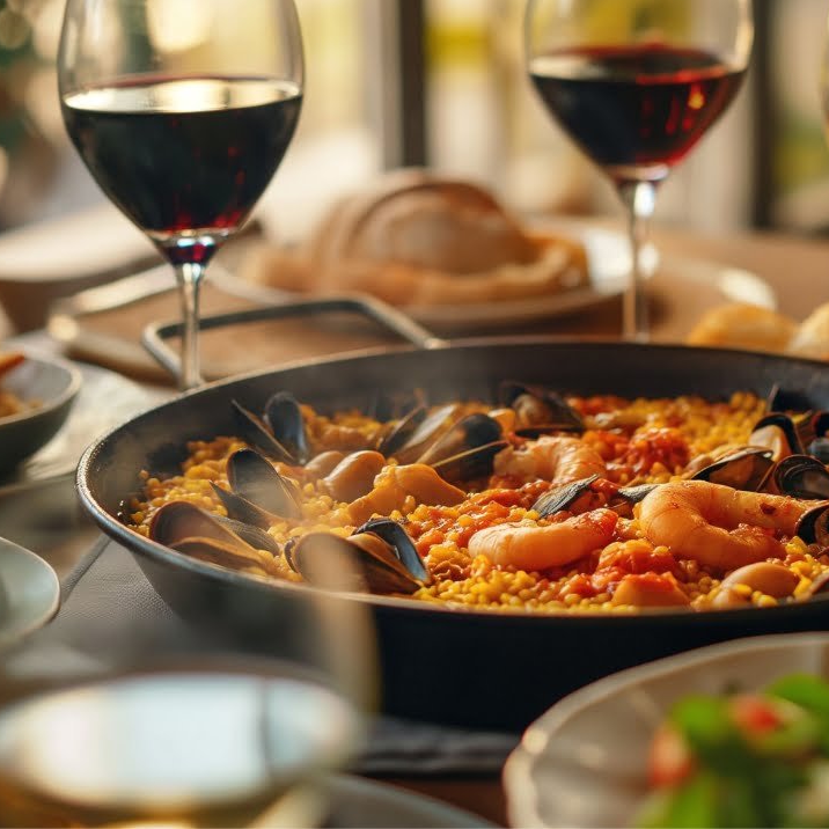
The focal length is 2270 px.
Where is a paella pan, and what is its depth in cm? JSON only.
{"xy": [613, 501], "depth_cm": 75.1}
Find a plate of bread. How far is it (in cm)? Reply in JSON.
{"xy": [457, 258], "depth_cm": 113.9}
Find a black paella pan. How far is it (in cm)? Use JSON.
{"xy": [611, 643], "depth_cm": 61.5}
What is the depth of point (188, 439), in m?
0.797
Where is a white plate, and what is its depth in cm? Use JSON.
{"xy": [570, 299], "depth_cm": 109.6}
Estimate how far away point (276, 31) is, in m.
0.816
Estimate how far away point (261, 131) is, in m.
0.827
